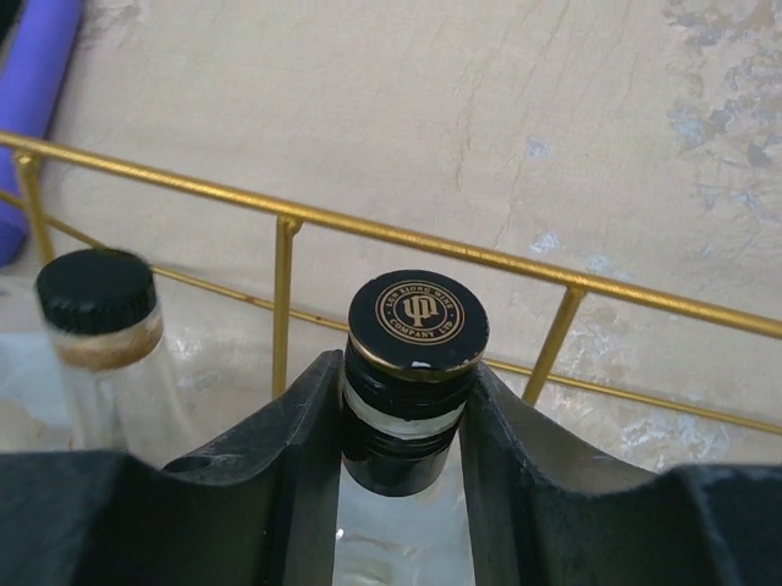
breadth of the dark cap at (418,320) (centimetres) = 3
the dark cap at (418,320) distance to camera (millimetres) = 108
